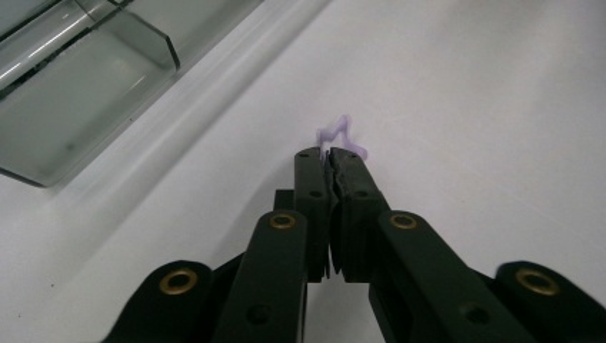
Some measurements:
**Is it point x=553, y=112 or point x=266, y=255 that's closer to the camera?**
Point x=266, y=255

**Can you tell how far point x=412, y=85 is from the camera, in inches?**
5.4 inches

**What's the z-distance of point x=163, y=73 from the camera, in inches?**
5.1 inches

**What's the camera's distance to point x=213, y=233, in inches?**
4.3 inches

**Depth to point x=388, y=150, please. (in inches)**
4.9 inches

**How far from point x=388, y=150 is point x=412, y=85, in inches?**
1.4 inches

